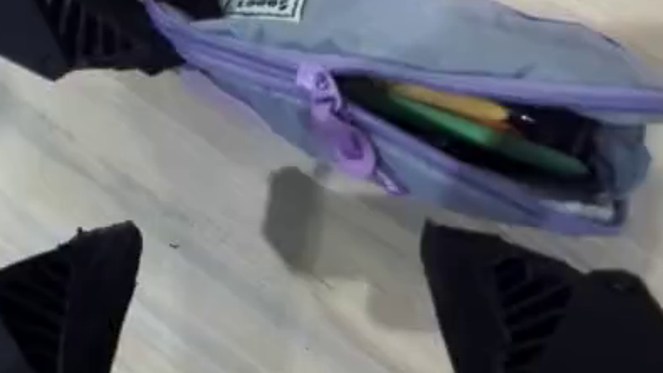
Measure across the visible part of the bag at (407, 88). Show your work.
Physical size ~ 20.0 cm
Endpoints: (151, 19), (649, 153)
Size in the image = sqrt((649 - 151)**2 + (153 - 19)**2) = 516 px
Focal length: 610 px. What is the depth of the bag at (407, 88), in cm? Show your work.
Depth = focal length * physical size / size in the image = 610 * 20.0 / 516 = 23.6 cm
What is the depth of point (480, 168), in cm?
22.3
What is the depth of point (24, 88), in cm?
38.0
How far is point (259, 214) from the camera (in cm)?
34.7
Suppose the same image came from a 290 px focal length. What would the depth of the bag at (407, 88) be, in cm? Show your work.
Depth = focal length * physical size / size in the image = 290 * 20.0 / 516 = 11.2 cm
